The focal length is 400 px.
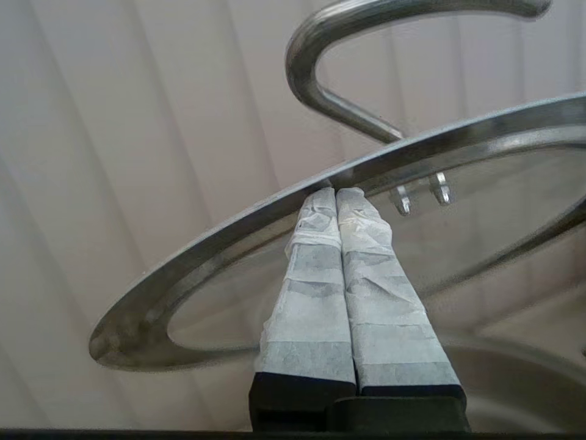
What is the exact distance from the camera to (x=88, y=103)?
33.3cm

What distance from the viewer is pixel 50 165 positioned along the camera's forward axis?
13.43 inches

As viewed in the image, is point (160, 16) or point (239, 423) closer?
point (160, 16)

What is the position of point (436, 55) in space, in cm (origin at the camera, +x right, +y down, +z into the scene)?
(14.1, -16.2, 38.8)

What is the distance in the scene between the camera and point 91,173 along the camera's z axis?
35.1 cm

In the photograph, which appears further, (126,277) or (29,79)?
(126,277)

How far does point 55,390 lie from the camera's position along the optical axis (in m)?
0.412

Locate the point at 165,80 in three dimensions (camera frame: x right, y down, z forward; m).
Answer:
(-0.108, -0.118, 0.340)

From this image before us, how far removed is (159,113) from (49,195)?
120 millimetres

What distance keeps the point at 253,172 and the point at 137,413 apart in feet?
0.994

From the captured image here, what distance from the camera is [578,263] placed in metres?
0.507

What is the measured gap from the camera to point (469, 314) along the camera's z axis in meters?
0.487

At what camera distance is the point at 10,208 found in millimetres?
345

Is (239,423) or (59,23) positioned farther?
(239,423)

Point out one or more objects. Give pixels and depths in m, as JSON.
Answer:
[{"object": "pot", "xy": [520, 379], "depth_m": 0.333}]

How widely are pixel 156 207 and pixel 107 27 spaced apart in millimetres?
153

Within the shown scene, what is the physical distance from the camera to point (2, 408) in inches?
15.86

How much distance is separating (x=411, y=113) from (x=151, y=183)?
10.35 inches
